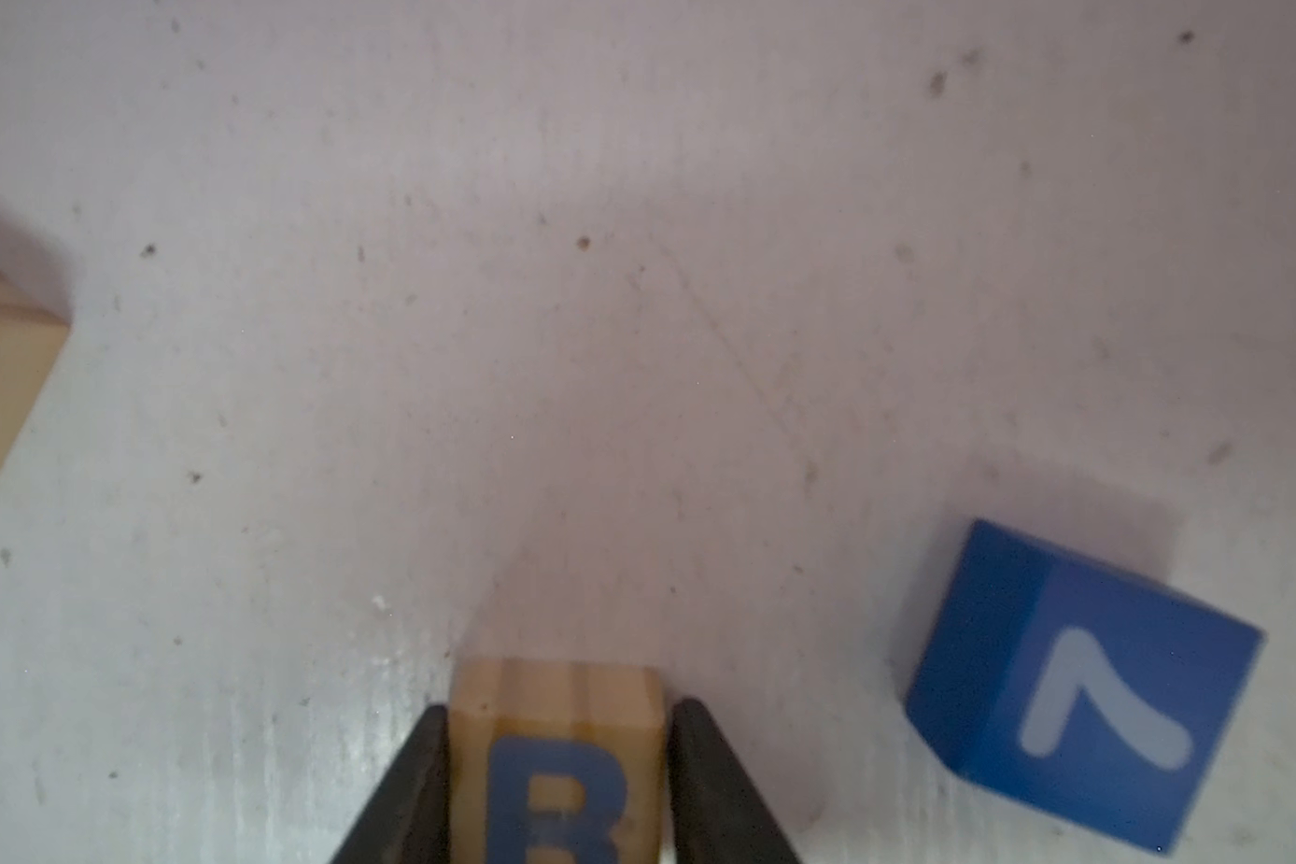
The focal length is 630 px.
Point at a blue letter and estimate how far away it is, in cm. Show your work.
Location: (521, 757)
Opposite edges: (487, 824), (612, 829)
Span in the image = sqrt((612 - 487)^2 + (829 - 824)^2) = 125 px
Physical span: about 1.6 cm
Distance from the camera = focal length * physical span / span in the image = 630 * 1.6 / 125 = 8.1 cm
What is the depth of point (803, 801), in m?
0.10
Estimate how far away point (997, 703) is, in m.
0.08
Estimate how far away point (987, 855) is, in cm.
9.7
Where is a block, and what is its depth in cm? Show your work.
Location: (1081, 674)
Opposite edges: (1031, 804), (1121, 571)
Span in the image = sqrt((1121 - 1031)^2 + (804 - 571)^2) = 250 px
Physical span: about 3.1 cm
Distance from the camera = focal length * physical span / span in the image = 630 * 3.1 / 250 = 7.8 cm
